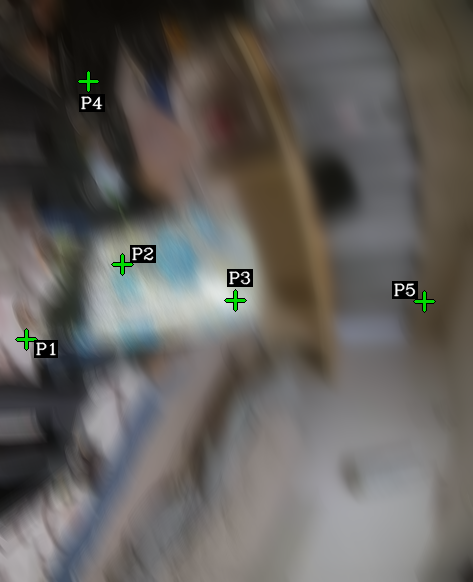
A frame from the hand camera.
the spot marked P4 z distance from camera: 9 cm.
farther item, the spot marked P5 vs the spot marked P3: The spot marked P5.
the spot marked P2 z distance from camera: 7 cm.
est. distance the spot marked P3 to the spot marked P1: 37 cm.
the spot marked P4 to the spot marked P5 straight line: 132 cm.
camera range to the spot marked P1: 29 cm.
